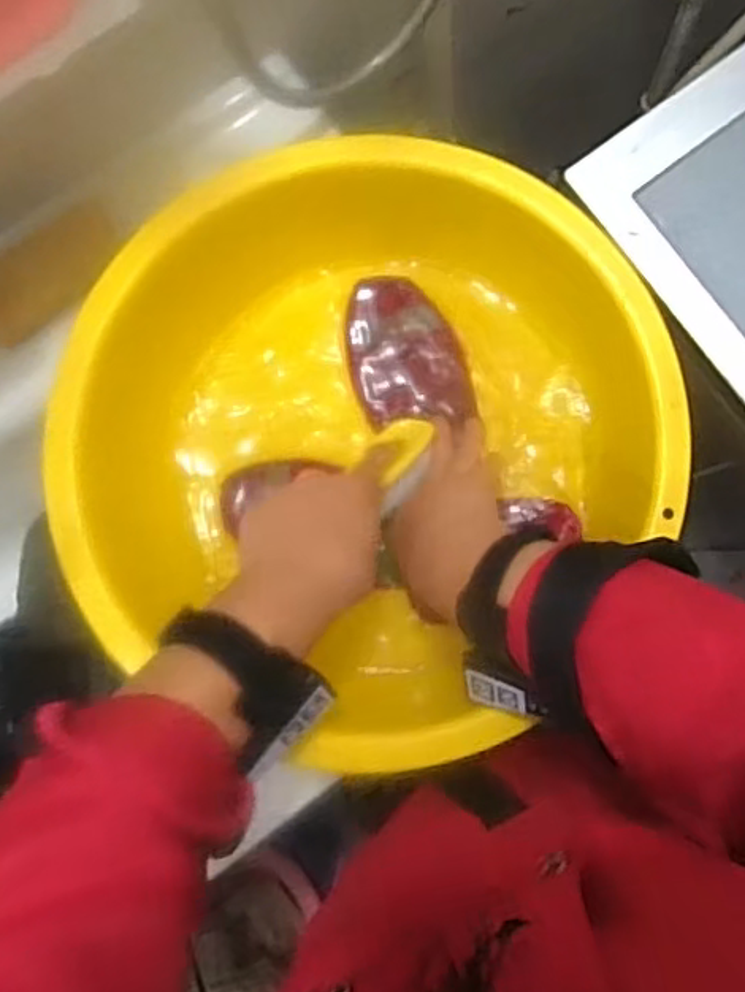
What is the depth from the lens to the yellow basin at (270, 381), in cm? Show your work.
Edges: (41, 454), (690, 454)
Actual size across the view ≈ 43.3 cm
Size in the image = 690 - 41 = 649 px
Focal length ≈ 890 px
Depth = focal length * actual size / size in the image = 890 * 43.3 / 649 = 59.4 cm
